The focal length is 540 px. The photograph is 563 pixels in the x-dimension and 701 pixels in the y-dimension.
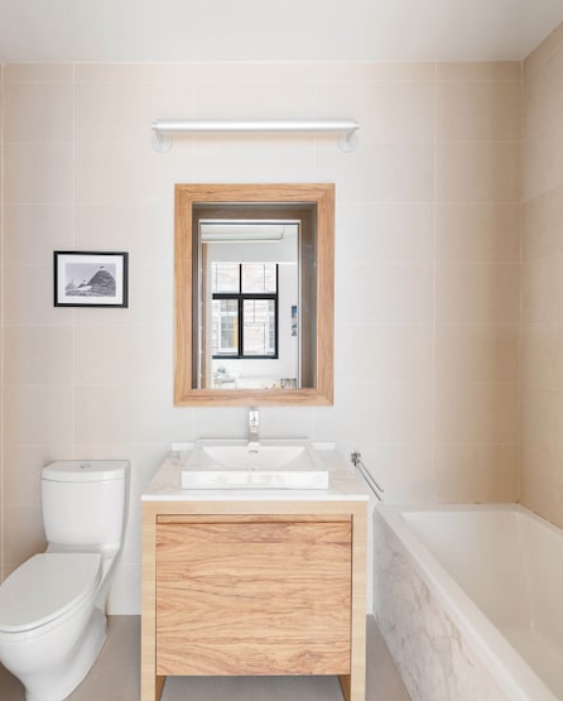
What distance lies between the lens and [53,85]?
7.42 ft

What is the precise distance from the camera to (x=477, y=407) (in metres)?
2.42

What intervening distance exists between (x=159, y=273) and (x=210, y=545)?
116 cm

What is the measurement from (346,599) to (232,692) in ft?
1.90

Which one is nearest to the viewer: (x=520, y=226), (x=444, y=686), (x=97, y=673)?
(x=444, y=686)

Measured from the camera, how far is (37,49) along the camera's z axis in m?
2.16

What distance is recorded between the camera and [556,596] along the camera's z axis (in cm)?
206

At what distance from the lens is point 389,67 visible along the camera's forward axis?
234 cm

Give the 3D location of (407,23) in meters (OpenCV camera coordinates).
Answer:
(0.47, -1.24, 2.05)

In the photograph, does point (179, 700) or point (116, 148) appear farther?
point (116, 148)

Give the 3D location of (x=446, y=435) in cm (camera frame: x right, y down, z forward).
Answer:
(71, 37, 242)

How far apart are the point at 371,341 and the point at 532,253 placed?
2.47 ft

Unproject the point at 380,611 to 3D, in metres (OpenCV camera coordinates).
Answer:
(0.41, 1.11, 2.35)

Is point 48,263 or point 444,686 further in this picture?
point 48,263

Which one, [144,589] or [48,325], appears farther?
[48,325]

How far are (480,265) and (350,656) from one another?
5.31 ft

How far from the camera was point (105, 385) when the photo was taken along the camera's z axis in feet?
7.62

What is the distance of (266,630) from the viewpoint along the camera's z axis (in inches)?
70.5

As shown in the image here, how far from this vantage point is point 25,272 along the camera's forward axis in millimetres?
2283

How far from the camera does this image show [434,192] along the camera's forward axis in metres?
2.38

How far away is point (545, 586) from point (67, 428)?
2.01 meters

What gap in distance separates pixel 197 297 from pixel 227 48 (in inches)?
40.7

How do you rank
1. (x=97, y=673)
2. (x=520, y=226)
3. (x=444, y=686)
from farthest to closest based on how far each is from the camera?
(x=520, y=226) → (x=97, y=673) → (x=444, y=686)
